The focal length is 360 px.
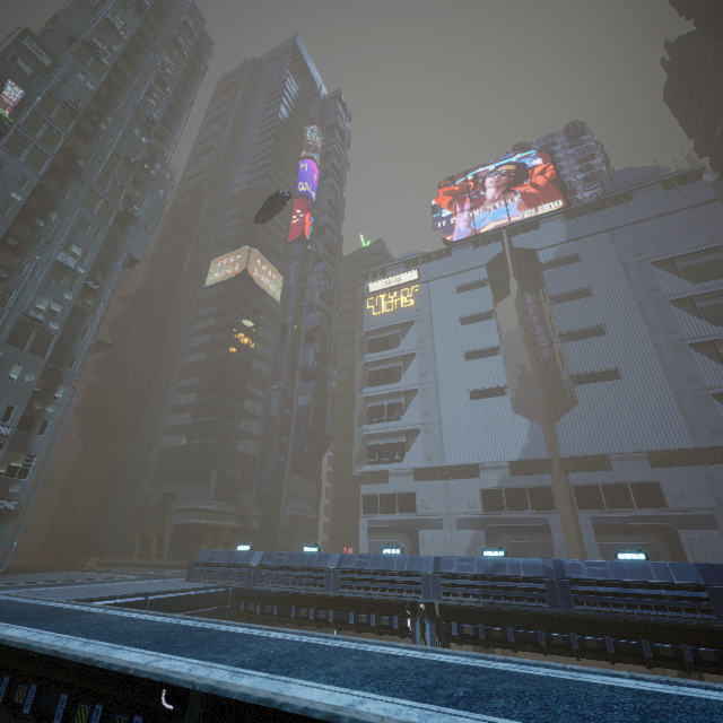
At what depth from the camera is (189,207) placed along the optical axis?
6525cm

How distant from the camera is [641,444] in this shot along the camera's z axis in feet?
127

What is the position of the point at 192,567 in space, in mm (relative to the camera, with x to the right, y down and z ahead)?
(-12147, 14828, 26000)

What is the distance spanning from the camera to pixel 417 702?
612 centimetres

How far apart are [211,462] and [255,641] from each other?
36499mm

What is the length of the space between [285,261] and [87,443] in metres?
40.7

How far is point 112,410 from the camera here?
4541 cm

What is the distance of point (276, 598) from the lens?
22734mm

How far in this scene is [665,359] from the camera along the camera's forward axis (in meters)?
40.8

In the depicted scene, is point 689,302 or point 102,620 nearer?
point 102,620

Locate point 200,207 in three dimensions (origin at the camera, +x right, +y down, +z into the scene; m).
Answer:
(-29.08, -27.86, 65.31)

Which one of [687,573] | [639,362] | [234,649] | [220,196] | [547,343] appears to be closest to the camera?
[234,649]

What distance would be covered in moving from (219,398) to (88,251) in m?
20.6

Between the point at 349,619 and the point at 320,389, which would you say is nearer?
the point at 349,619

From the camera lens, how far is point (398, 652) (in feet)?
29.7

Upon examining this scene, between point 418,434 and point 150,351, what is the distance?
1555 inches

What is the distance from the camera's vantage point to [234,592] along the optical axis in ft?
79.0

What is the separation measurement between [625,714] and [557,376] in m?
74.4

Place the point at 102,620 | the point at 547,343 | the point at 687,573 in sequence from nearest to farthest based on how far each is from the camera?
the point at 102,620, the point at 687,573, the point at 547,343

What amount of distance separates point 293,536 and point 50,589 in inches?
1263

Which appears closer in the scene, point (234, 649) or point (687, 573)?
point (234, 649)

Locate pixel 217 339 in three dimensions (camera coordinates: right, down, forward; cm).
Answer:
(-2031, -311, 5097)

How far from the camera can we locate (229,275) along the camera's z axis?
56.6 meters
